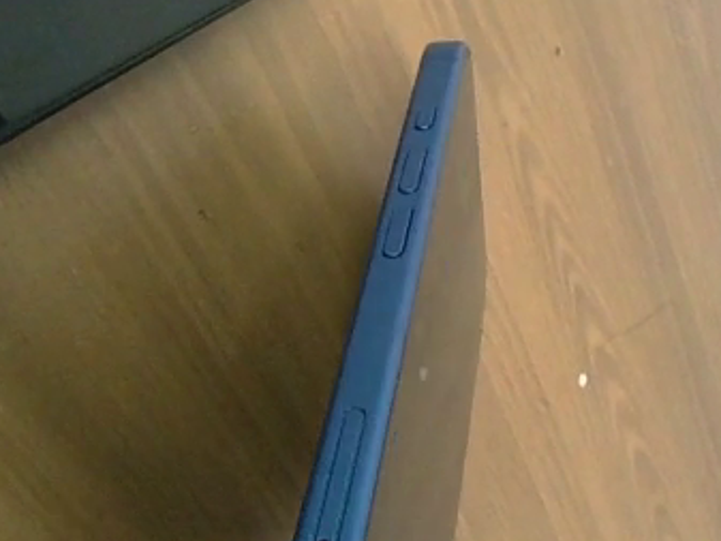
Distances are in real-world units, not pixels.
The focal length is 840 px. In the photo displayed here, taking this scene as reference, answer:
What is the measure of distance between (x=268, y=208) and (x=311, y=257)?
0.01 meters

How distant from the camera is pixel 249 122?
162mm

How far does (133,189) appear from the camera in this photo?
141 millimetres

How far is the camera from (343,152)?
181 millimetres

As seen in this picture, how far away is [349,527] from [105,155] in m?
0.08

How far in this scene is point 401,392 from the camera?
0.328 ft

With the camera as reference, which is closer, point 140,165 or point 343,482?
point 343,482

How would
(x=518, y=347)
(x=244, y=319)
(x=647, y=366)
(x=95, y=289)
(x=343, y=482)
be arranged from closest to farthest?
(x=343, y=482) < (x=95, y=289) < (x=244, y=319) < (x=518, y=347) < (x=647, y=366)

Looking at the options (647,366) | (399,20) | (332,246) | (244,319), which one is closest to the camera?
(244,319)

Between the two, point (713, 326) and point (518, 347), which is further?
point (713, 326)

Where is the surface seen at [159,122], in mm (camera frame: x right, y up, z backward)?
(-34, 25, -146)

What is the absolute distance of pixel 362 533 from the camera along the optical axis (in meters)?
0.08

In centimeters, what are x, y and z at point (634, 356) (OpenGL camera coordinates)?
(9.4, -3.0, -28.4)

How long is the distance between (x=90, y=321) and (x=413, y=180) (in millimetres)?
55

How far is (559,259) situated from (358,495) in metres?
0.17

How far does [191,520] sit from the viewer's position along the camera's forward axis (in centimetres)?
14.3

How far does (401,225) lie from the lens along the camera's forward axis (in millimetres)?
115

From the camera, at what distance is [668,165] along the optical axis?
0.32 m

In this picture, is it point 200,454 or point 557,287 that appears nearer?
point 200,454

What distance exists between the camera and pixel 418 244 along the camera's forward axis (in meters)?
0.11

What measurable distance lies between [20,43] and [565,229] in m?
0.17

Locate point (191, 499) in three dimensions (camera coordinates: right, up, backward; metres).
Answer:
(-0.029, -0.040, -0.143)

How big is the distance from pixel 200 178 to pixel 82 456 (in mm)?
53
